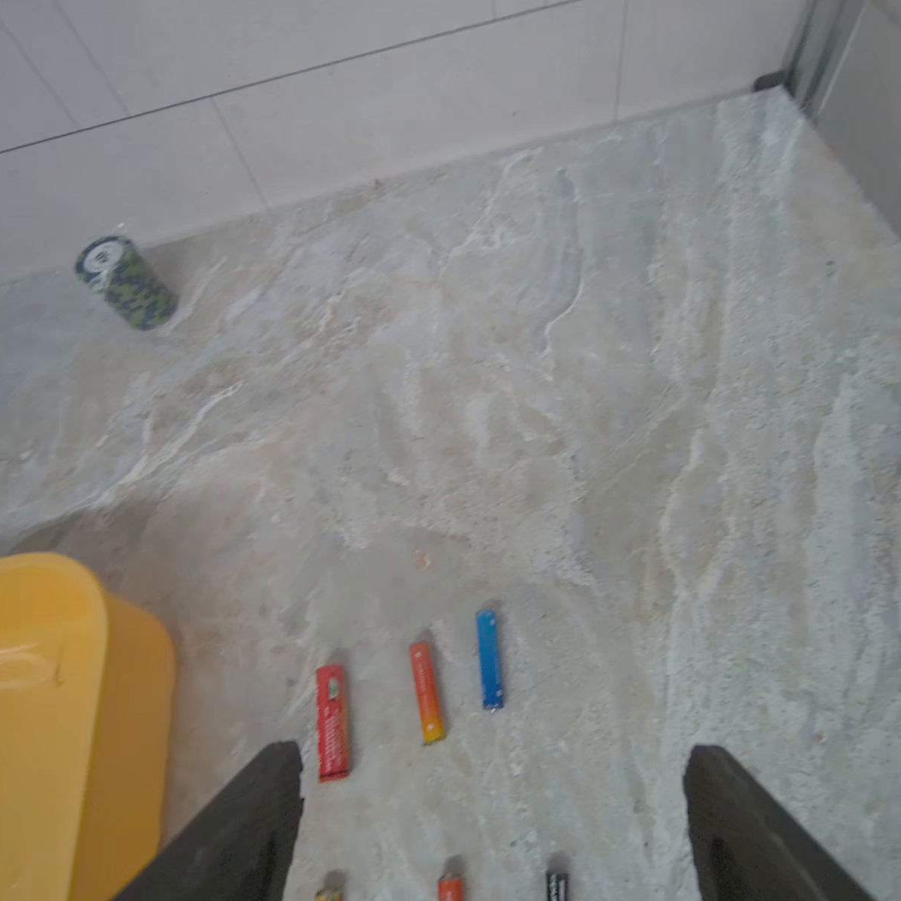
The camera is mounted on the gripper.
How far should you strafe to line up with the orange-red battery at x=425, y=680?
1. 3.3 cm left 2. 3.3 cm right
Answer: 1. 3.3 cm left
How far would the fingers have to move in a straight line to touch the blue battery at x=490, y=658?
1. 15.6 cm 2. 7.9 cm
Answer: 1. 15.6 cm
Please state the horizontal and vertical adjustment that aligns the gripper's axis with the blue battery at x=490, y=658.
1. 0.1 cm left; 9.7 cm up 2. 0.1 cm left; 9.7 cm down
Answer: 2. 0.1 cm left; 9.7 cm down
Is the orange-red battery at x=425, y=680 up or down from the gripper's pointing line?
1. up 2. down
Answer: 2. down
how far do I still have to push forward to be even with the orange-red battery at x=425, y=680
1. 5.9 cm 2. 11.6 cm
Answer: 2. 11.6 cm
